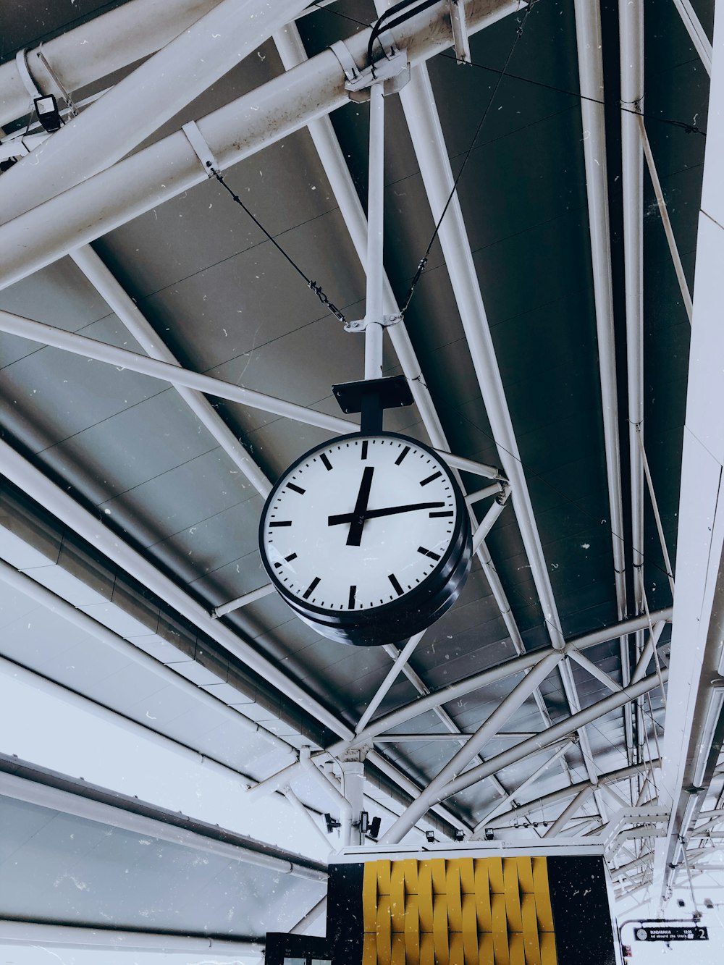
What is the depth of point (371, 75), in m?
2.312
